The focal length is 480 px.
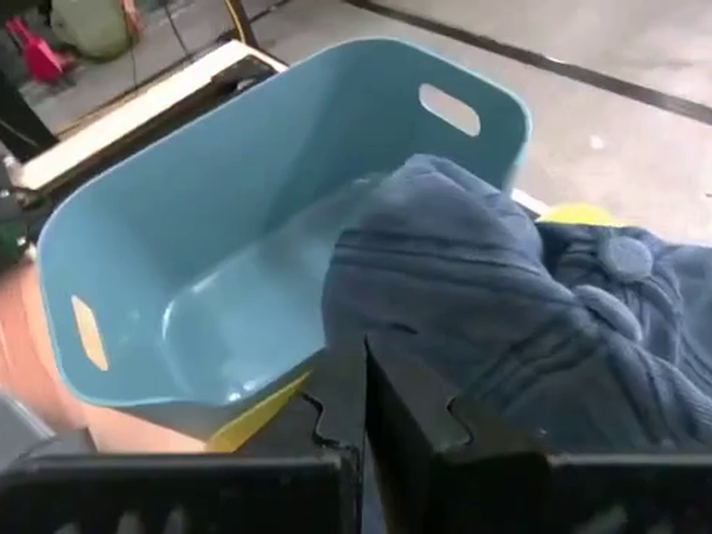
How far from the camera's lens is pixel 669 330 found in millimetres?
172

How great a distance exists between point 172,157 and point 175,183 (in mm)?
19

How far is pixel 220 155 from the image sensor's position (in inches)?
13.90

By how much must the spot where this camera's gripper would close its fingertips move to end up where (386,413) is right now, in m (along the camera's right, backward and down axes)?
(0.002, 0.029, 0.006)

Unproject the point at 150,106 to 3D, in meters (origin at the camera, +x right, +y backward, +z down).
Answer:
(-0.266, -0.601, -0.208)

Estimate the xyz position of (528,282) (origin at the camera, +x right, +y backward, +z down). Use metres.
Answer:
(0.050, -0.142, 0.004)

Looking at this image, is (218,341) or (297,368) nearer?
(297,368)

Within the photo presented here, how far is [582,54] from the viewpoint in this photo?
6.360ft

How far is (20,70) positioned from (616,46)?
11.128ft

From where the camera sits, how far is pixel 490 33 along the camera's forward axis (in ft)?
7.195

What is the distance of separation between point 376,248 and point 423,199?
0.022m

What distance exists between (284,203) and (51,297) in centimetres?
19.7

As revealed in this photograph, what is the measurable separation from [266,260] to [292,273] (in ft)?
0.100

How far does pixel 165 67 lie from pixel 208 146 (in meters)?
2.852

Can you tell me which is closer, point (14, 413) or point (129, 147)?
point (14, 413)

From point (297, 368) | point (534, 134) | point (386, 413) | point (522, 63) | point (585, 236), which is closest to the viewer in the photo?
point (386, 413)

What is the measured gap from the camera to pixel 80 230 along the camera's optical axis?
310 mm

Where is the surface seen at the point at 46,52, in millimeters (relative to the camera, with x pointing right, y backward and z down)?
(-2006, -2951, -1392)

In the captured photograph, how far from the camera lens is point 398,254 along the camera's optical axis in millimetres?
151

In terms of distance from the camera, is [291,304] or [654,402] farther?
[291,304]

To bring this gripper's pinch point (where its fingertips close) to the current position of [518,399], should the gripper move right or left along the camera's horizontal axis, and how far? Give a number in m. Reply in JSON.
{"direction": "right", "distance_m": 0.043}

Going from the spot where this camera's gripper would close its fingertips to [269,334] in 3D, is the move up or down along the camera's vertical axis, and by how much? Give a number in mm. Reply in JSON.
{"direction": "down", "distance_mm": 31}

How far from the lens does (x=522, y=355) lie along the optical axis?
0.465ft

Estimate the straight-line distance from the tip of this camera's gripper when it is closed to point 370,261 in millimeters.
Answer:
48

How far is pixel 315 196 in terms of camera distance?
414mm

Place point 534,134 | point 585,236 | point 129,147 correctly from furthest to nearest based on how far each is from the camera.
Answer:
point 534,134 > point 129,147 > point 585,236

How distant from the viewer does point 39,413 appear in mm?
351
